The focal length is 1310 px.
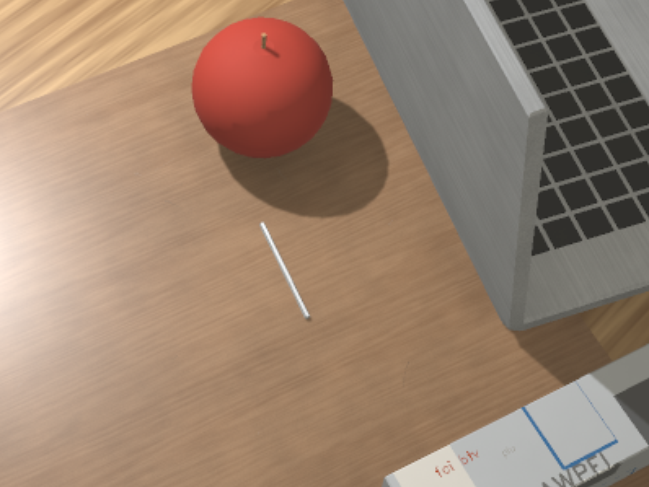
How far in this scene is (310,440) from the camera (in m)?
0.66

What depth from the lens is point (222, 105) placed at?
68.7 centimetres

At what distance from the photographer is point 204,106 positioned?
697mm

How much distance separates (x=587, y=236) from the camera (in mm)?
709

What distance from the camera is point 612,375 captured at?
64.1 cm

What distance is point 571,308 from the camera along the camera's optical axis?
0.69 meters

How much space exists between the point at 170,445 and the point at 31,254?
13.3 centimetres

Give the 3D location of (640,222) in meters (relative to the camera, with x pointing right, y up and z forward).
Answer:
(0.170, 0.012, 0.716)

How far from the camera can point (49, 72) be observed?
763mm

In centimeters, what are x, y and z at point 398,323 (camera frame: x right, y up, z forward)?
(3.9, -4.2, 69.1)

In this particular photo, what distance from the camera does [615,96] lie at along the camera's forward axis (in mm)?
758

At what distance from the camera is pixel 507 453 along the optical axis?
2.027 ft

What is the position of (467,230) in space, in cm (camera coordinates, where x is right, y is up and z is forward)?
(7.5, 0.7, 69.2)
